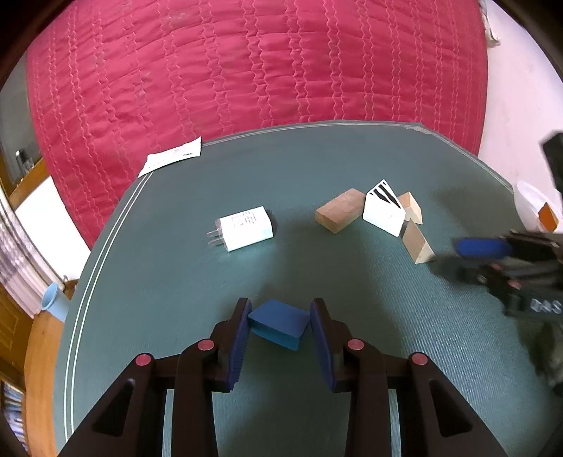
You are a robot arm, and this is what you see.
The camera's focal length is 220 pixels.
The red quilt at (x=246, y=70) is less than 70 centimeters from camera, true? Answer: Yes.
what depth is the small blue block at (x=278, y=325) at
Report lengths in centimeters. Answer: 10.7 centimeters.
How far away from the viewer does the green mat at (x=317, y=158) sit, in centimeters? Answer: 31.7 centimeters.
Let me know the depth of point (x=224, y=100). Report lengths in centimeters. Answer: 42.6 centimeters.
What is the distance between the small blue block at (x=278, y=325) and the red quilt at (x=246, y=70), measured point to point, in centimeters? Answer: 54.7 centimeters.
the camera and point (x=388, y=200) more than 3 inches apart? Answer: Yes.
